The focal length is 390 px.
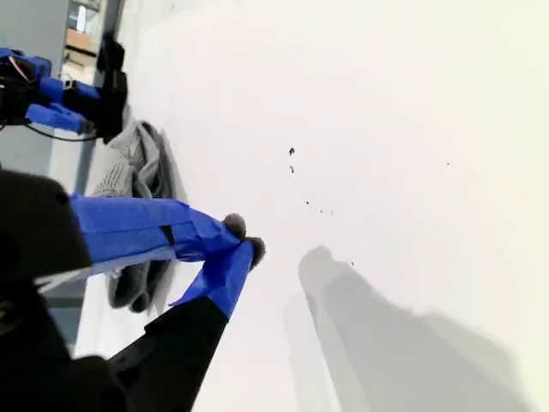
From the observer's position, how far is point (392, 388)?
11.2cm

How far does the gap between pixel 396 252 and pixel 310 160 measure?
5.8 cm

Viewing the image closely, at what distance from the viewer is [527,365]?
8.3cm

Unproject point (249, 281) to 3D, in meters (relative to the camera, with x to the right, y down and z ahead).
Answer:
(-0.014, 0.037, 0.188)

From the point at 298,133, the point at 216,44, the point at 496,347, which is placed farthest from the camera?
the point at 216,44

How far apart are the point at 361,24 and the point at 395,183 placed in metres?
0.065

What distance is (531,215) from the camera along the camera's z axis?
87mm

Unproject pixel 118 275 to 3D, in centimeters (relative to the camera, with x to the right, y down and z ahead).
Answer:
(-12.3, 5.4, 30.2)

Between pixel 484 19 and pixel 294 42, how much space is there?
97 mm

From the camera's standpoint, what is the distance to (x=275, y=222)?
17.6cm

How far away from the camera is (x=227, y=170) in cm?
22.5

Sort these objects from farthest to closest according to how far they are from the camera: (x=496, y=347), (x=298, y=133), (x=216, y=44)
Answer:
(x=216, y=44), (x=298, y=133), (x=496, y=347)

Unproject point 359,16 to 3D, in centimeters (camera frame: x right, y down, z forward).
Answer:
(3.1, -7.1, 14.6)

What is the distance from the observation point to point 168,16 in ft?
1.295

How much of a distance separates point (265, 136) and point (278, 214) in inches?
1.72

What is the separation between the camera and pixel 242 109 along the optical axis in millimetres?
221

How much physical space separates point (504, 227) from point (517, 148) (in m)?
0.018

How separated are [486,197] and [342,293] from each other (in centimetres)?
5.8

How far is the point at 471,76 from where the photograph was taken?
4.08 inches

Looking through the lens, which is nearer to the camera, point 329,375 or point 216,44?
point 329,375

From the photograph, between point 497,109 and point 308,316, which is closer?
point 497,109

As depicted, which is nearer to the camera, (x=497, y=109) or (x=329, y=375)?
(x=497, y=109)

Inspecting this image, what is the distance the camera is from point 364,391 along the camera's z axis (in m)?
0.120
